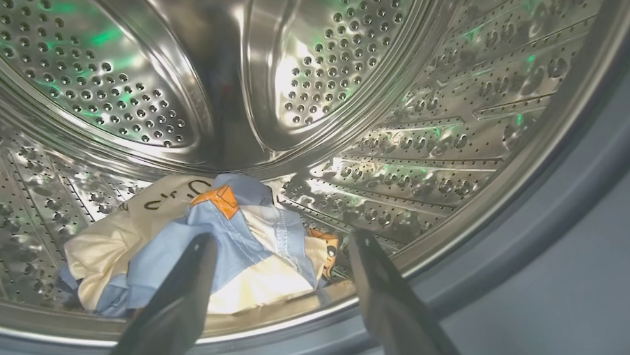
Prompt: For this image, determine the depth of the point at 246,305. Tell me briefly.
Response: The point at 246,305 has a depth from the camera of 8.4 inches.

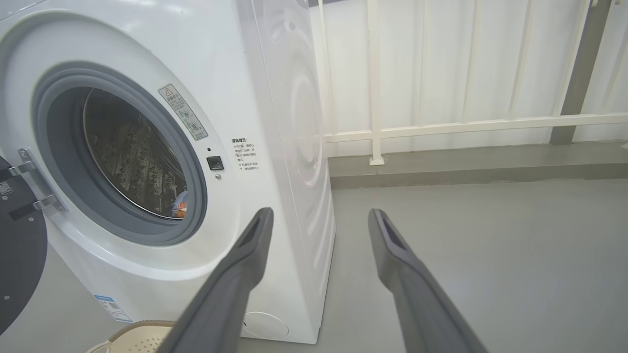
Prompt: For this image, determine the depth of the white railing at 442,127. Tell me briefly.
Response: The white railing at 442,127 has a depth from the camera of 45.3 inches.

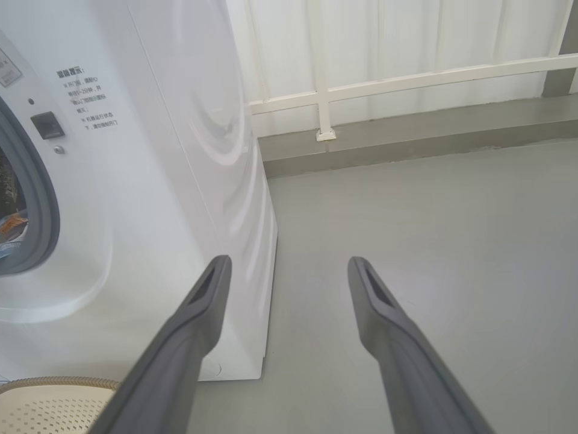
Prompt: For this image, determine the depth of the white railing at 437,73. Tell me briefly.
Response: The white railing at 437,73 has a depth from the camera of 42.8 inches.

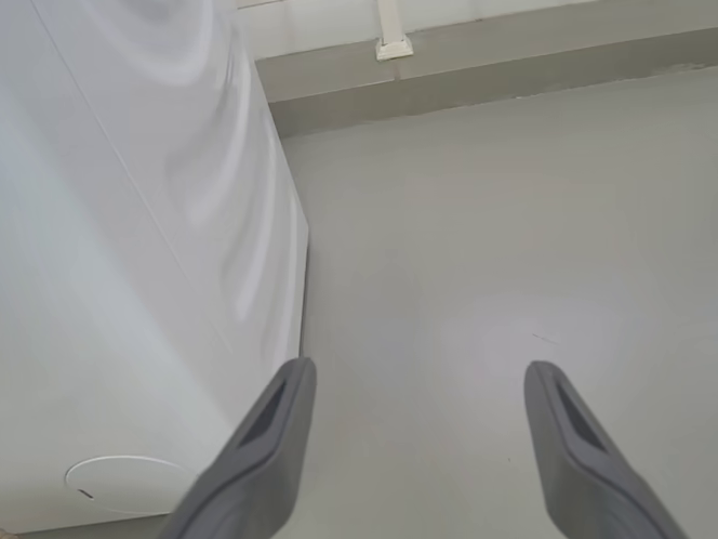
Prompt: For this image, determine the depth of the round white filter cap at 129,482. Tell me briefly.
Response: The round white filter cap at 129,482 has a depth from the camera of 17.6 inches.

